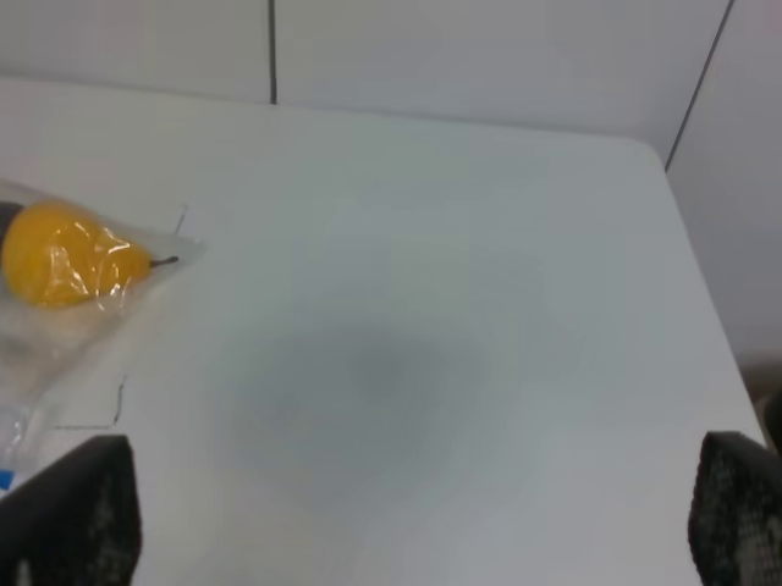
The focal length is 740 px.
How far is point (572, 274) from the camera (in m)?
0.59
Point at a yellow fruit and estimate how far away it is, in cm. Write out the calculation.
Location: (61, 255)
Edges: (46, 308), (96, 221)
Size in the image = √((96 - 46)² + (308 - 221)²) = 100 px
Physical size ≈ 6.6 cm
Distance = focal length · physical size / size in the image = 740 · 6.6 / 100 = 48.8 cm
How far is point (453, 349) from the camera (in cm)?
52.2
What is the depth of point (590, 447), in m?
0.48
